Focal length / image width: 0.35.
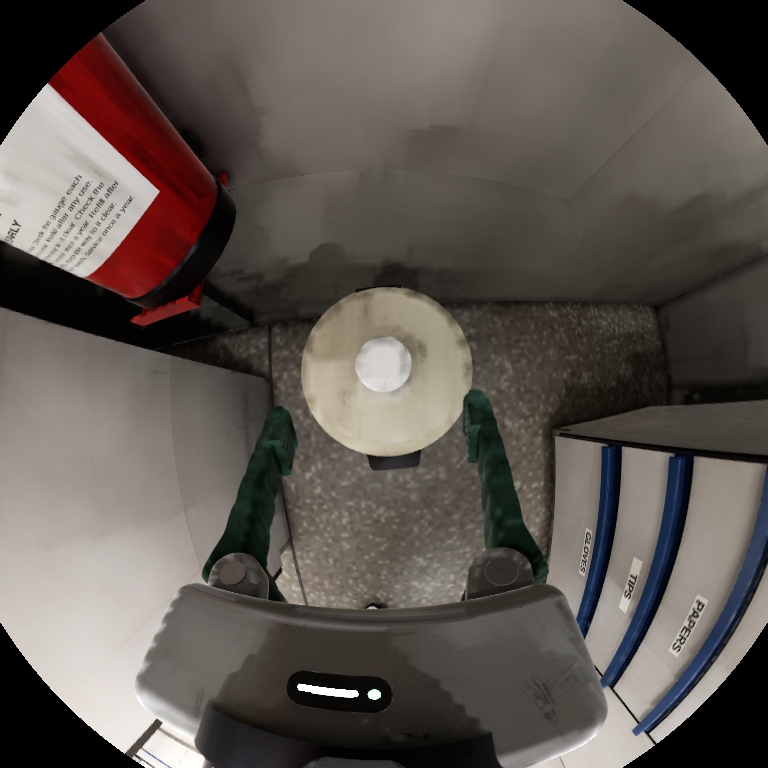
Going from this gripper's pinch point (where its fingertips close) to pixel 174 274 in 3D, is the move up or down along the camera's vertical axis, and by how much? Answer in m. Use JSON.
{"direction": "up", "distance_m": 0.115}

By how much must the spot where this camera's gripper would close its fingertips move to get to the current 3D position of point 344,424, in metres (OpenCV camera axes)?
(-0.048, 0.030, 0.185)

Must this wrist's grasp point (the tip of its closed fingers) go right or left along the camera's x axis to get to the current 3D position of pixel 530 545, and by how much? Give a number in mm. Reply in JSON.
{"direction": "right", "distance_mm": 48}

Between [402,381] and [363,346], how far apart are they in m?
0.06

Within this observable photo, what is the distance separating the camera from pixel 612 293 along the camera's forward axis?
2.093 ft

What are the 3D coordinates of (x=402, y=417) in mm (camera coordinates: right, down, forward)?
(24, 43, 351)

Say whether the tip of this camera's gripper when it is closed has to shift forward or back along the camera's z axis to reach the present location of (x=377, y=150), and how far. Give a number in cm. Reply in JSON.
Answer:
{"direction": "forward", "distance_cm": 5.3}

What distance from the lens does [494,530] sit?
0.07m

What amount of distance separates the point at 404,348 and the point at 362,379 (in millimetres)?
56

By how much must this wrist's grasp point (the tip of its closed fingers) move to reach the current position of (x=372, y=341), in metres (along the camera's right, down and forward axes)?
(-0.008, -0.070, 0.117)

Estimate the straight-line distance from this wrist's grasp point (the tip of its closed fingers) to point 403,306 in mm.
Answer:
235

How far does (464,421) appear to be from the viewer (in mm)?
166

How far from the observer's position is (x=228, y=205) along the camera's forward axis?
0.19 metres

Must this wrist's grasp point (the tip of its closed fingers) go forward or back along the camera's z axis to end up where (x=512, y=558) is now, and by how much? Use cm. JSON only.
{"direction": "back", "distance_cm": 11.7}

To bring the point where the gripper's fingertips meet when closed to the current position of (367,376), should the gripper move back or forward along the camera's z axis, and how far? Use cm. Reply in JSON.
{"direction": "forward", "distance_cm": 11.4}

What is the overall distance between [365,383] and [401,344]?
0.189 feet

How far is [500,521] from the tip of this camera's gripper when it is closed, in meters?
0.11

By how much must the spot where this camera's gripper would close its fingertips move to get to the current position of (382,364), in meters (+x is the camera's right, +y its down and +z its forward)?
(0.003, -0.045, 0.113)

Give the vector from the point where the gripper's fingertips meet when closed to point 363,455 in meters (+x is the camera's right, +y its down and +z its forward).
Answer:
(-0.051, 0.171, 0.550)

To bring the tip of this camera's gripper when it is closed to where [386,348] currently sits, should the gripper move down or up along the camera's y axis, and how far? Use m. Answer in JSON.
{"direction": "up", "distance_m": 0.062}
